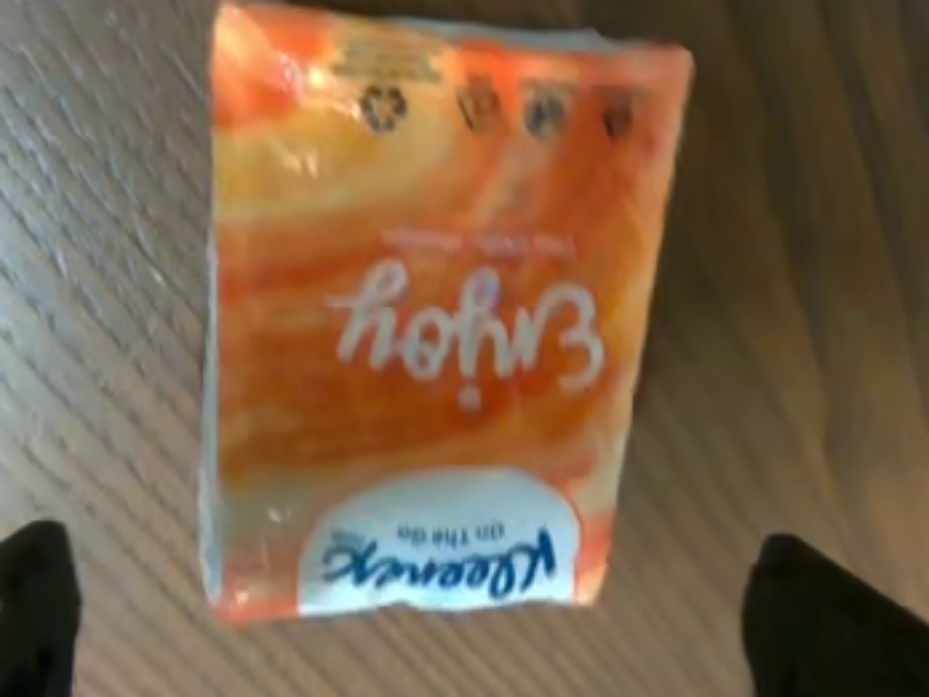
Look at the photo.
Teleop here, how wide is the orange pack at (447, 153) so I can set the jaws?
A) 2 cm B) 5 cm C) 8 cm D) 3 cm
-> B
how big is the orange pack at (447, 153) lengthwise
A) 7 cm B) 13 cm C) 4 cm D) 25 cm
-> A
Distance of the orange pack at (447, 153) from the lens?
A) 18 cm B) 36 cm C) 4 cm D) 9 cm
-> D
